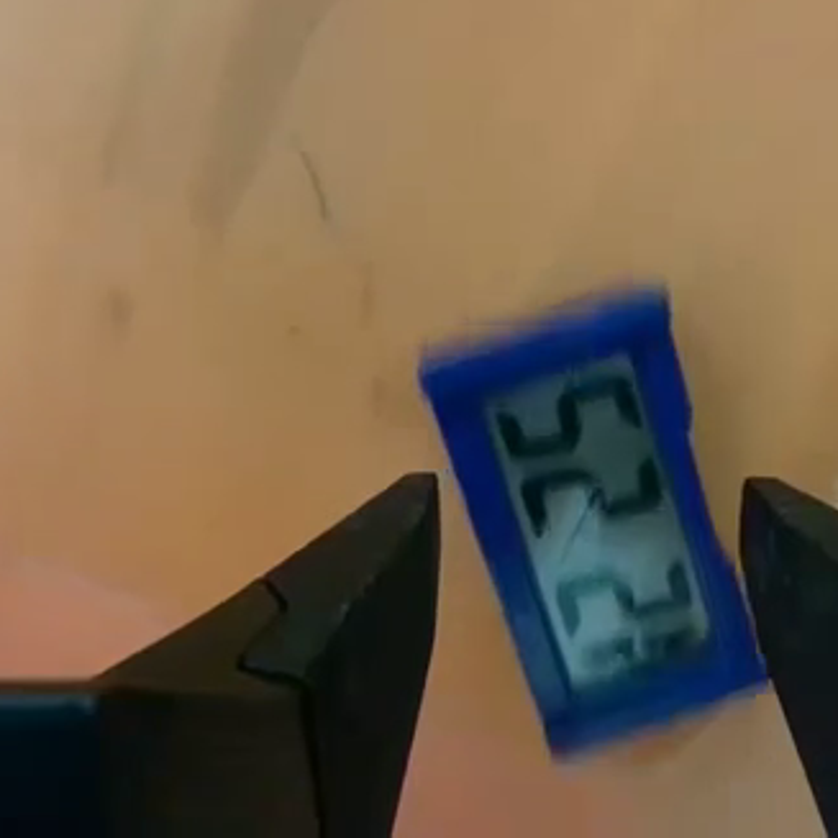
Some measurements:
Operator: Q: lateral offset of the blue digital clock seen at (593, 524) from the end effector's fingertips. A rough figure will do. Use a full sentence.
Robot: Lining my fingers up with the blue digital clock seen at (593, 524) takes a sideways move of 1 mm right.
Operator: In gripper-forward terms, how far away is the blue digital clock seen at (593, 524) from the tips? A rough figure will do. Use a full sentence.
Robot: Only counting the approach direction, the blue digital clock seen at (593, 524) is forward of the fingertip plane by 7 mm.
